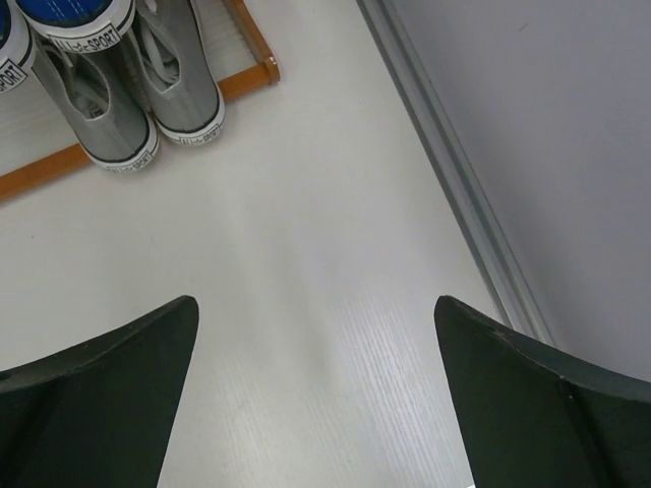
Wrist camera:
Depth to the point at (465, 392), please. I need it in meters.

0.118 m

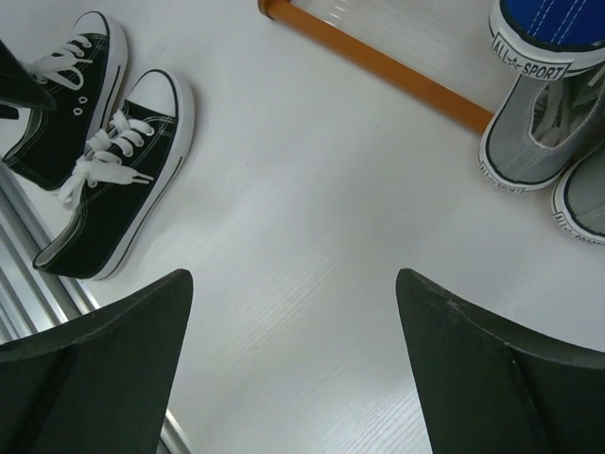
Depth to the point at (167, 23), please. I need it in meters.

0.474 m

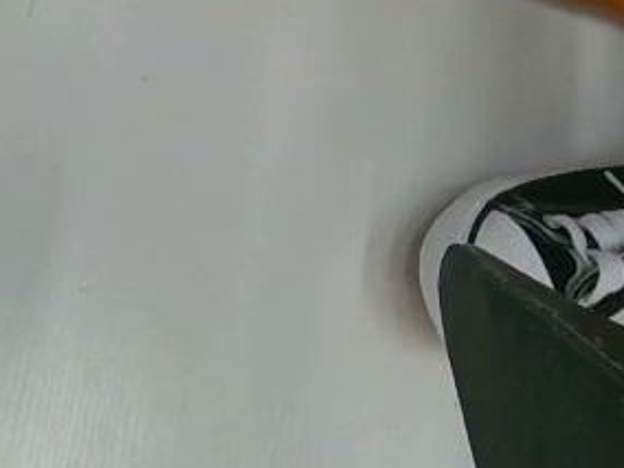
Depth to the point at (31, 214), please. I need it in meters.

0.334 m

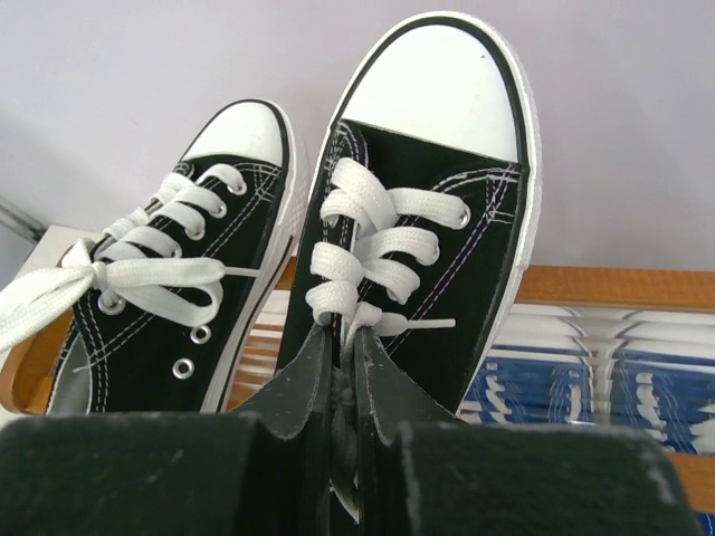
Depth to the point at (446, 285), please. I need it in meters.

0.147 m

